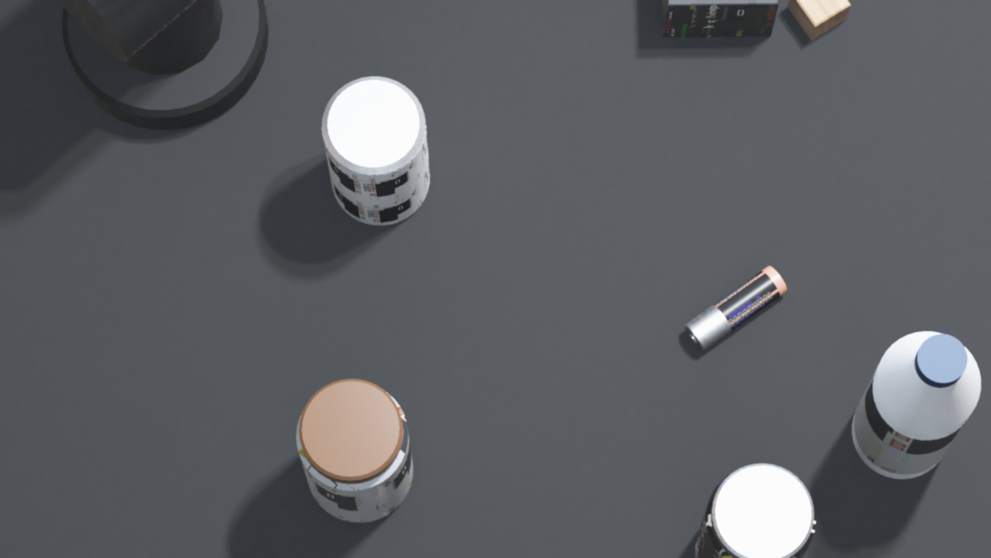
range the bottle near (915,404) to the jar near (757,515) ... 0.12 m.
lens-to-jar near (757,515) distance ... 1.86 m.
depth of the bottle near (915,404) ... 1.85 m.
estimated depth of the surface at (270,348) ... 2.03 m.
measured depth of the battery near (735,308) ... 2.01 m.
depth to the surface at (740,449) ... 2.01 m.
range to the surface at (755,304) ... 2.02 m.
the surface at (754,96) depth estimate ... 2.08 m.
